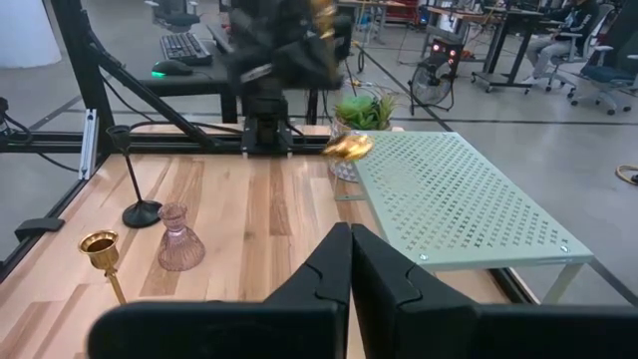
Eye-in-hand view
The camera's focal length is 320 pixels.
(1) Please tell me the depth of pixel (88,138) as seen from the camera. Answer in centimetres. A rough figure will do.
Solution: 66 centimetres
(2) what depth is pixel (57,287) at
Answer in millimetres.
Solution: 436 millimetres
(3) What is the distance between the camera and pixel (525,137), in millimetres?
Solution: 3083 millimetres
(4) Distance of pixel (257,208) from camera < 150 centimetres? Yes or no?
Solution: yes
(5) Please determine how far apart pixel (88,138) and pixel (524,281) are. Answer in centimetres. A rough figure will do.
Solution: 85 centimetres
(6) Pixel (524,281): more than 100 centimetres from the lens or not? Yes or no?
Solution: no
